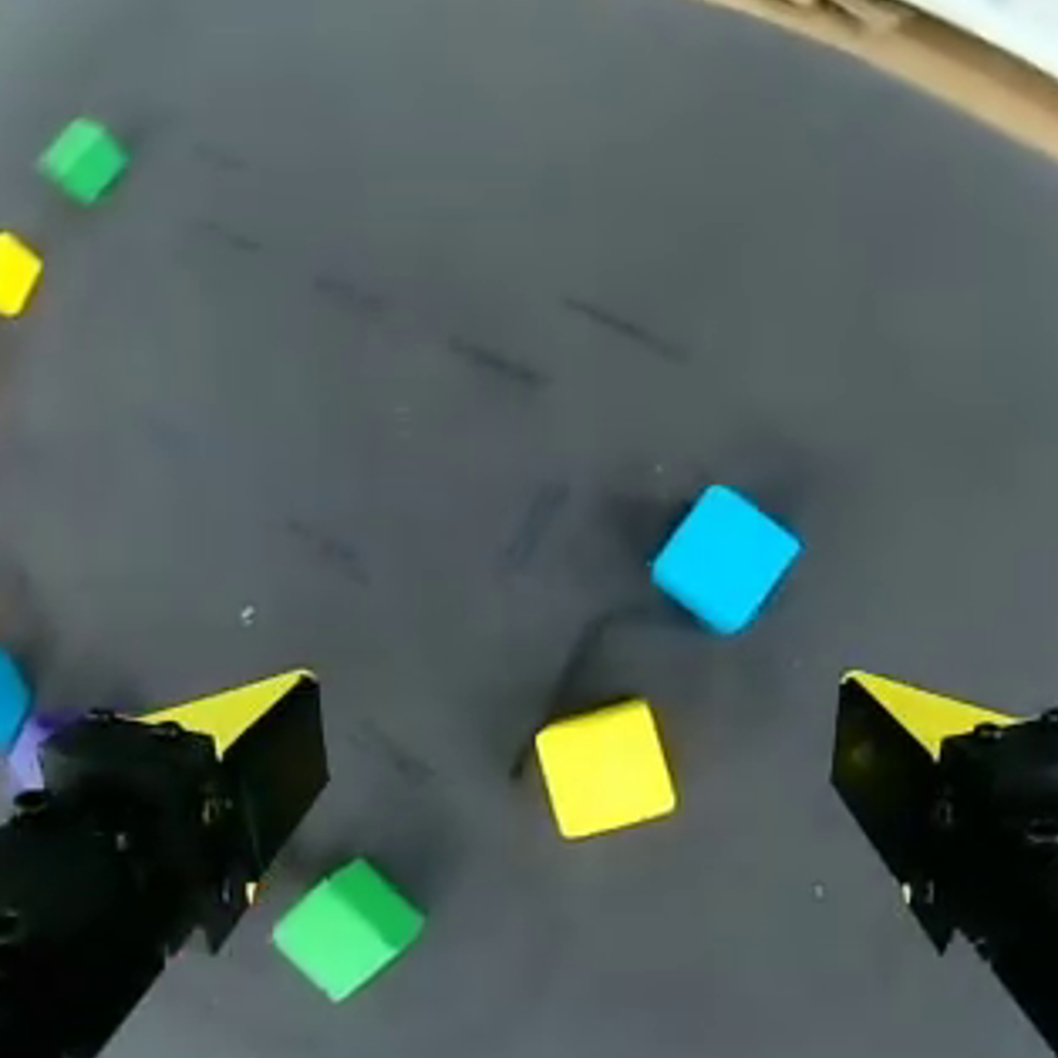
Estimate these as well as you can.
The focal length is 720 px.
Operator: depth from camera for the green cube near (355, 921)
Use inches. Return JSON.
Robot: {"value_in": 6.2}
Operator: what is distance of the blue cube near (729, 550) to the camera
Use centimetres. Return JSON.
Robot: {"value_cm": 18.8}
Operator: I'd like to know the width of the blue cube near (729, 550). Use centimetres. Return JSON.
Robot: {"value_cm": 3.1}
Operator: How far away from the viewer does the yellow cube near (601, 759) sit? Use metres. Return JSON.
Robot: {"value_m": 0.170}
